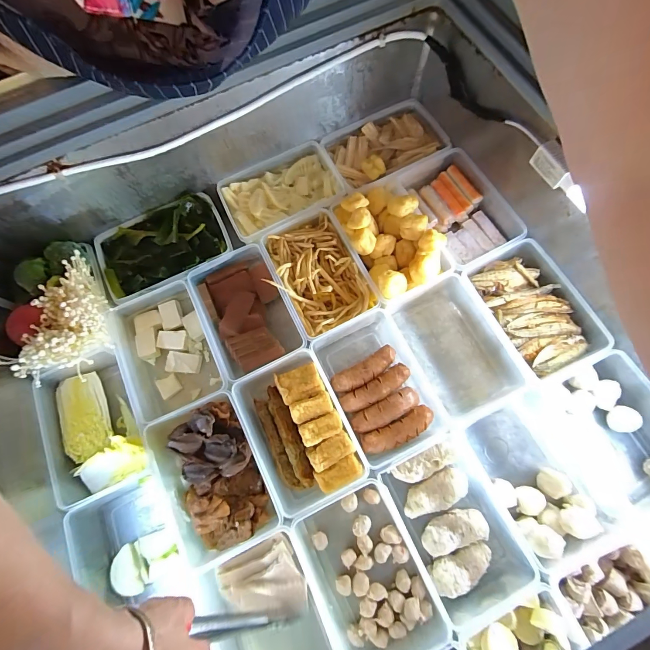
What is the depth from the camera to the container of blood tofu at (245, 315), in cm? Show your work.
Edges: (223, 262), (270, 362)
True span parallel to the image plane ≈ 17.0 cm
Apparent span = sqrt((270 - 223)^2 + (362 - 262)^2) = 110 px
Focal length ≈ 340 px
Distance from the camera = focal length * true span / apparent span = 340 * 17.0 / 110 = 52.5 cm
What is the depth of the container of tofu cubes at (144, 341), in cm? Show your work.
Edges: (139, 297), (184, 407)
True span parallel to the image plane ≈ 18.0 cm
Apparent span = sqrt((184 - 139)^2 + (407 - 297)^2) = 119 px
Distance from the camera = focal length * true span / apparent span = 340 * 18.0 / 119 = 51.4 cm
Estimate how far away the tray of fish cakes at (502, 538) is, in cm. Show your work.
Edges: (384, 471), (461, 626)
True span parallel to the image plane ≈ 22.3 cm
Apparent span = sqrt((461 - 384)^2 + (626 - 471)^2) = 173 px
Distance from the camera = focal length * true span / apparent span = 340 * 22.3 / 173 = 43.8 cm
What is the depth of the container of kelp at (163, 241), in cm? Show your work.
Edges: (102, 274), (220, 216)
True span parallel to the image plane ≈ 21.0 cm
Apparent span = sqrt((220 - 102)^2 + (274 - 216)^2) = 131 px
Distance from the camera = focal length * true span / apparent span = 340 * 21.0 / 131 = 54.5 cm
